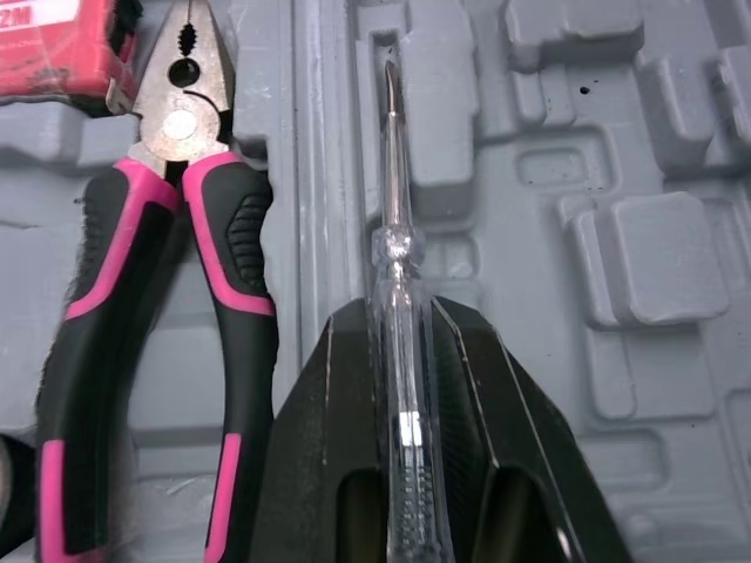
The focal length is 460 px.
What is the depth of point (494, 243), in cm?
12.4
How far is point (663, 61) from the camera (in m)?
0.122
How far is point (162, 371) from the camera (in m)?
0.117
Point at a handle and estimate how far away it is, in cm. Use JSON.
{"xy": [129, 202], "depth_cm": 11.2}
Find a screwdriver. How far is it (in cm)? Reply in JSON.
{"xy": [418, 536], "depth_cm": 7.4}
